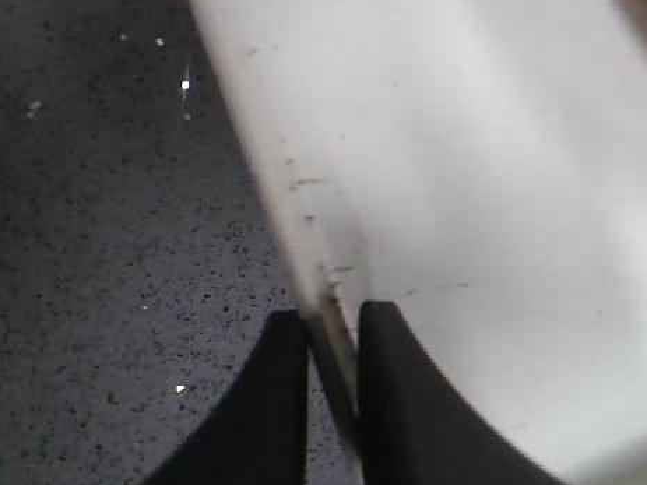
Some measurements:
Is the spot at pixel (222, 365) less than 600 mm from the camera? Yes
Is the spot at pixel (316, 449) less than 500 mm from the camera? Yes
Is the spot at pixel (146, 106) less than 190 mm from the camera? No
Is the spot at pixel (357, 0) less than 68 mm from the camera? No
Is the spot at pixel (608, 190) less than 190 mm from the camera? Yes
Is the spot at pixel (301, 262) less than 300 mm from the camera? Yes
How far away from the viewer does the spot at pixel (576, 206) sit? Measured from the camera, the spot at pixel (576, 206) is 143 mm away.
